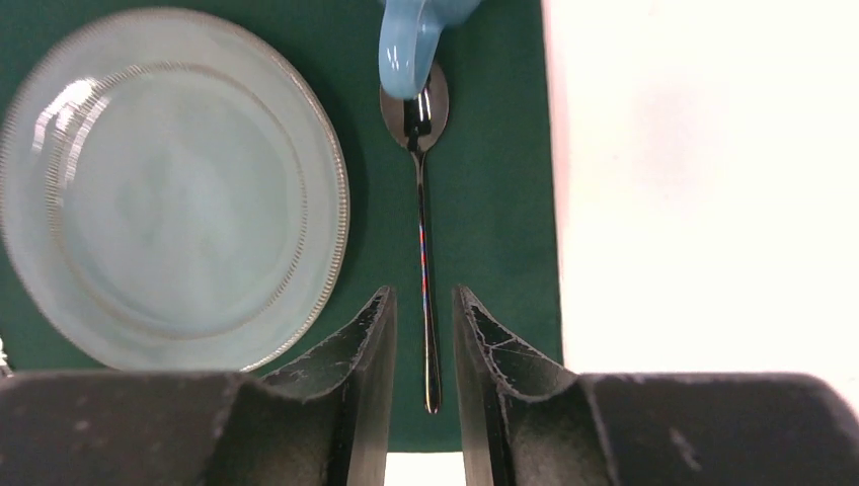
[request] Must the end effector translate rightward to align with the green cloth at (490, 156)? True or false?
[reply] True.
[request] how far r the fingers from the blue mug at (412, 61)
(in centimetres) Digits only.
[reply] 9.8
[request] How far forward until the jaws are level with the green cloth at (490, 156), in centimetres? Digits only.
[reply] 11.9
